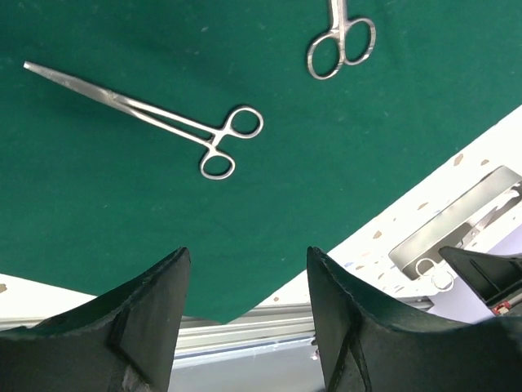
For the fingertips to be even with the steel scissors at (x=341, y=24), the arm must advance 4.8 inches.
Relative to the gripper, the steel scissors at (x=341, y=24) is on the right.
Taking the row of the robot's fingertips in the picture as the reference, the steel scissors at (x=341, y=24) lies above it.
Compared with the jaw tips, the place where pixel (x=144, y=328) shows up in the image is lower.
